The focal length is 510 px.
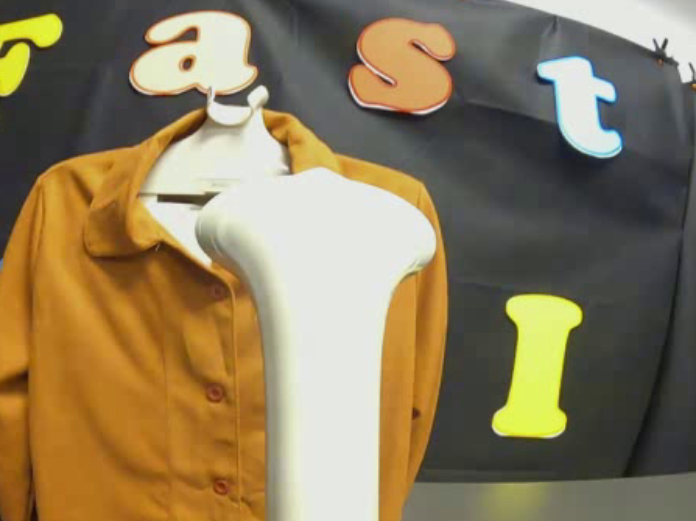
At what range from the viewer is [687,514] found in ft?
1.383

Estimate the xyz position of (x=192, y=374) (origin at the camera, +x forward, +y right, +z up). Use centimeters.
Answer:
(41.2, -13.4, -10.8)

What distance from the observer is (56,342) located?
1.290ft

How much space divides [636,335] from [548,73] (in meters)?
0.649

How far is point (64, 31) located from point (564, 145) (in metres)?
1.033

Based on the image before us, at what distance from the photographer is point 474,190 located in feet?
3.033

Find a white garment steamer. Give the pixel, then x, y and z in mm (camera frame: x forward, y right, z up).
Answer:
(323, 408), at (118, -6, -41)

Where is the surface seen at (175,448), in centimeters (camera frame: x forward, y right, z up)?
(39.7, -15.2, -18.3)

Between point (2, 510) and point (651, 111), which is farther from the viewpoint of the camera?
point (651, 111)

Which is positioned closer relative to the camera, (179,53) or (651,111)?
(179,53)

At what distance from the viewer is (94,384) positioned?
0.394 metres

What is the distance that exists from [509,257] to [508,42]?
54.0cm

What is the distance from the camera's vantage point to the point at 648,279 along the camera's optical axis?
0.950 metres

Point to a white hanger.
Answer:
(220, 151)

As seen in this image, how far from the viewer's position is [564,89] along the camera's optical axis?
37.51 inches

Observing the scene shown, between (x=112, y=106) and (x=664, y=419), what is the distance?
131.8 cm

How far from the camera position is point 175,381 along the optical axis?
0.410 metres

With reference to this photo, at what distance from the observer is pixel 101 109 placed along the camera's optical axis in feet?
2.721

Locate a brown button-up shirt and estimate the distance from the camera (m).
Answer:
(119, 408), 0.395 m

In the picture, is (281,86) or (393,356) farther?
(281,86)
